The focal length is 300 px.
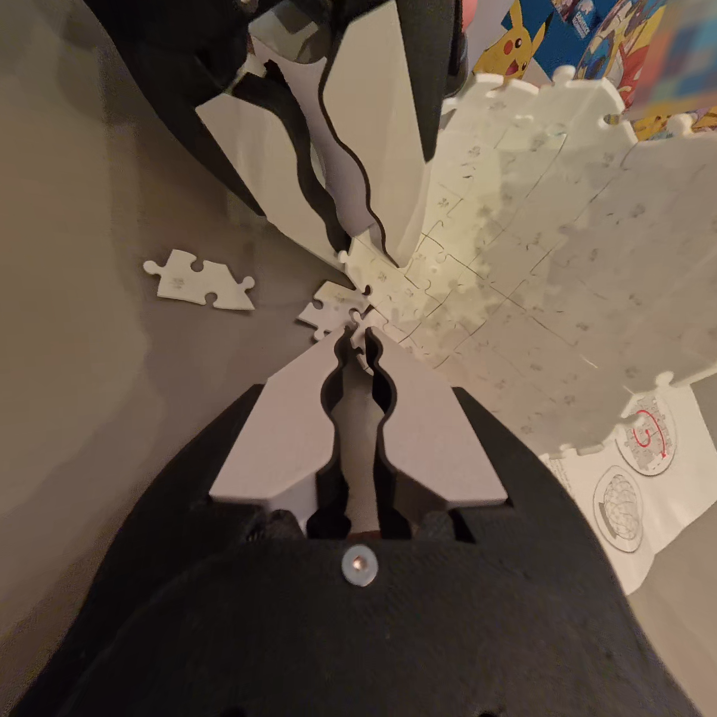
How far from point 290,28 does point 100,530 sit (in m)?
0.24

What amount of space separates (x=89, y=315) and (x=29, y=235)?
4.0cm

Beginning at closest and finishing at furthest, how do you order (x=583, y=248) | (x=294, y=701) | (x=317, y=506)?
(x=294, y=701) < (x=317, y=506) < (x=583, y=248)

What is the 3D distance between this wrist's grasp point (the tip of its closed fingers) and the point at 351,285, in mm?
30

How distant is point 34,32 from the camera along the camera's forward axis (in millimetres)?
137

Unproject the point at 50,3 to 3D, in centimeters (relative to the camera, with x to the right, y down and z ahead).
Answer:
(-14.5, -16.7, 14.1)

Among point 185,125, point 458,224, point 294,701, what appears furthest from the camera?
point 458,224

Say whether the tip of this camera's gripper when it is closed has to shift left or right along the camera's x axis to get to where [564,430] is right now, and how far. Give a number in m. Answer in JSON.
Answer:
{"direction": "right", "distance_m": 0.081}

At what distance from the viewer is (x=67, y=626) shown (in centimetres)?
10.8

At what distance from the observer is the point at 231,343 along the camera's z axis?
5.58 inches

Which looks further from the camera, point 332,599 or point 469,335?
point 469,335

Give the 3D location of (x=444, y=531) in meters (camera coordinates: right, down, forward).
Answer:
(0.016, 0.033, 0.058)

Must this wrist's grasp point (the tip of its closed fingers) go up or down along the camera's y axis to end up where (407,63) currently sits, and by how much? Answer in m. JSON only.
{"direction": "up", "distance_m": 0.068}

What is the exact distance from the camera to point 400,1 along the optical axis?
0.246 feet

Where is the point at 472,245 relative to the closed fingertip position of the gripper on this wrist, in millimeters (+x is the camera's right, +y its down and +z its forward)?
(59, -44, 3)

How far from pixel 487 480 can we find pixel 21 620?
0.537 ft

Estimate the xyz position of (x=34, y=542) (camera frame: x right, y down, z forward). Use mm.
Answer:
(-118, 67, 109)

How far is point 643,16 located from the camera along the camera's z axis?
147mm

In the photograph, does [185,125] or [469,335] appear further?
[469,335]

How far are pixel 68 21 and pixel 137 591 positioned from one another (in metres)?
0.24

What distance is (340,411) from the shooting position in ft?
0.50

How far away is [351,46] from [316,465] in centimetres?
11.1

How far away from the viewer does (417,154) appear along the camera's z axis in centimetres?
10.3

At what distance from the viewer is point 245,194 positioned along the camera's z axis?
122 millimetres

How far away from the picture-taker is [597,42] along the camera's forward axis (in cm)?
16.4

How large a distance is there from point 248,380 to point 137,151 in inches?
4.76

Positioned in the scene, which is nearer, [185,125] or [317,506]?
[317,506]
